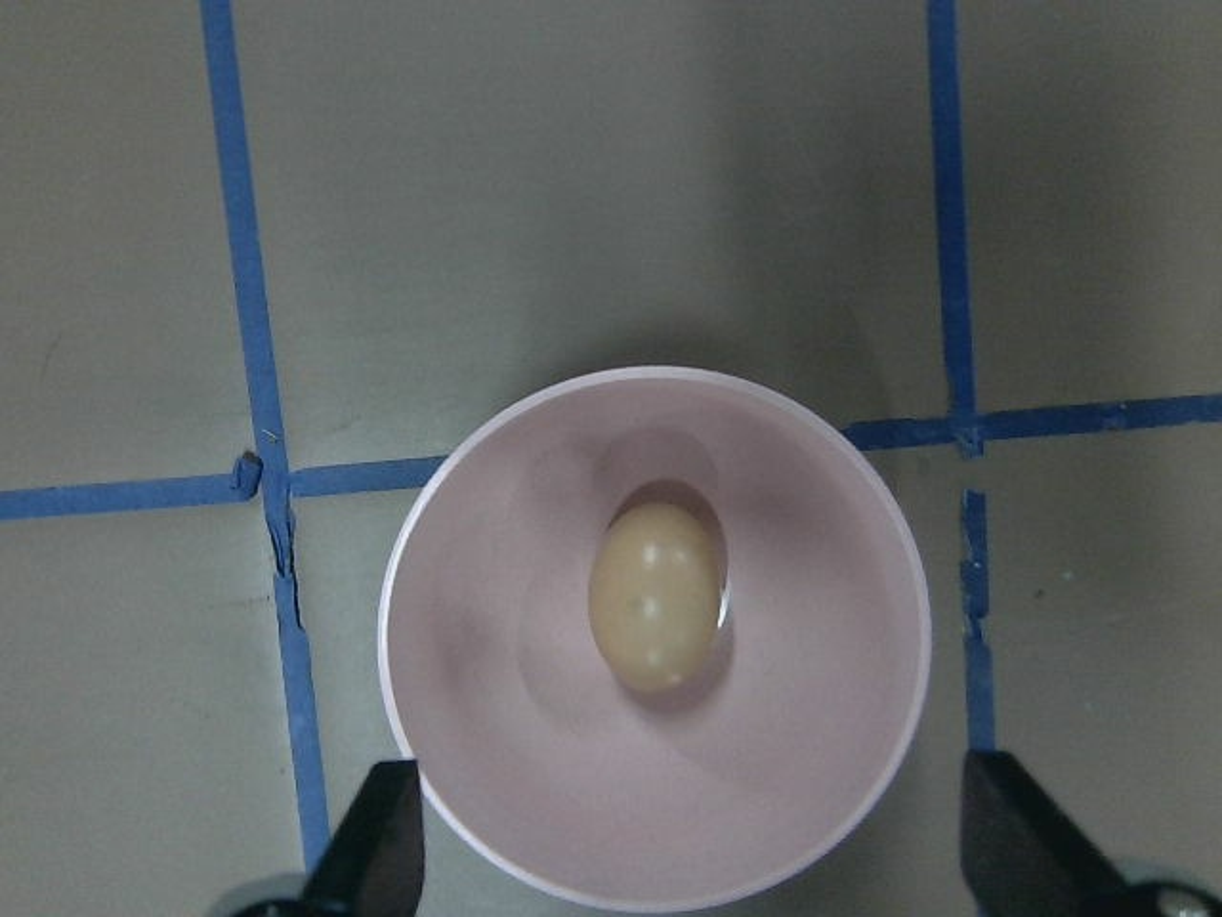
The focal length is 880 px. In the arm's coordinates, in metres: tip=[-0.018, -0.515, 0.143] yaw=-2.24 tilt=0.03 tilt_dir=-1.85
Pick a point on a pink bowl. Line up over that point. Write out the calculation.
Pink bowl: pixel (690, 801)
Spot straight below the gripper: (648, 617)
Error right in the image ~ 0.013 m
Error up in the image ~ -0.058 m
Image right, in the arm's axes = (cos(yaw), sin(yaw)) = (cos(-2.24), sin(-2.24)) = (-0.620, -0.784)
Image up, in the arm's axes = (-sin(yaw), cos(yaw)) = (0.784, -0.620)
Move = error right * image right + error up * image up = 0.013 * (-0.620, -0.784) + (-0.058) * (0.784, -0.620) = (-0.054, 0.026) m
Target = tip + move = (-0.018, -0.515) + (-0.054, 0.026) = (-0.072, -0.489) m
Distance to move = sqrt((-0.054)**2 + 0.026**2) = 0.060 m
Lined up to begin with (within 0.02 m)? 0.060 >= 0.02, so no
